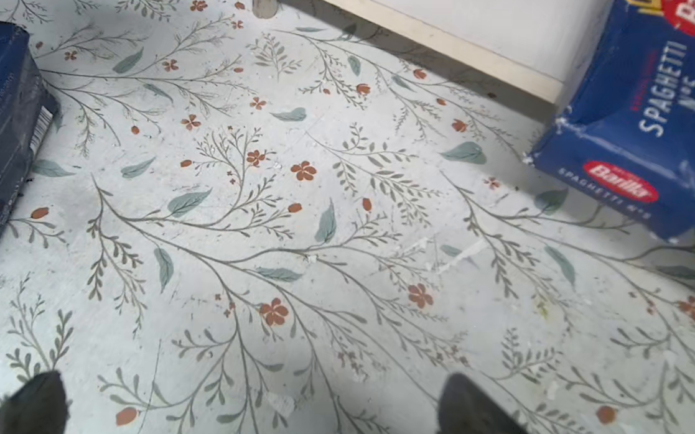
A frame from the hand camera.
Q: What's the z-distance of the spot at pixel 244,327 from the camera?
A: 10 in
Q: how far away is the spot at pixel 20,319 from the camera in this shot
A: 8 in
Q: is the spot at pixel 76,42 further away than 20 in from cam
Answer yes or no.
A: no
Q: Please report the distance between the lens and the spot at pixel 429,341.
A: 10 in
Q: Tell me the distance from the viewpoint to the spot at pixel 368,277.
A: 11 in
